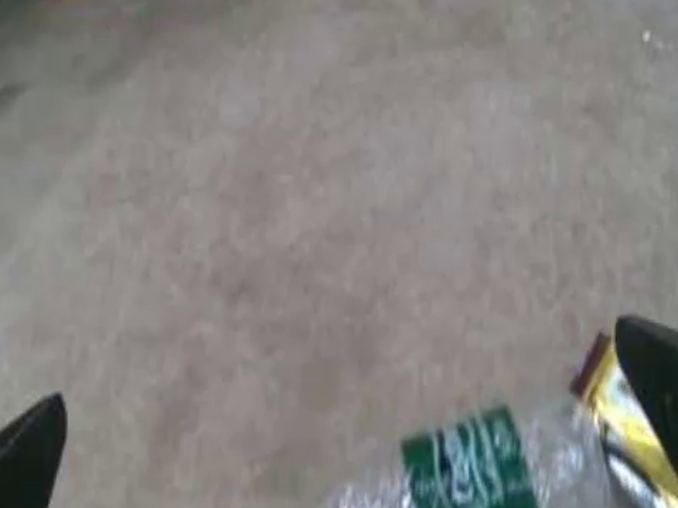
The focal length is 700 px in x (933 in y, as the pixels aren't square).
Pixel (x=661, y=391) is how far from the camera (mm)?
It's about 120 mm away.
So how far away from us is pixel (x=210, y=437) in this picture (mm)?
That's 428 mm.
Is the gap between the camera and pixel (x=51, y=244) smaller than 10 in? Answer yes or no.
no
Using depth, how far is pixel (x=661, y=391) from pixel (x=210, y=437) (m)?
I get 0.343 m.
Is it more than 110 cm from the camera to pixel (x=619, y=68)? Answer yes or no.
no
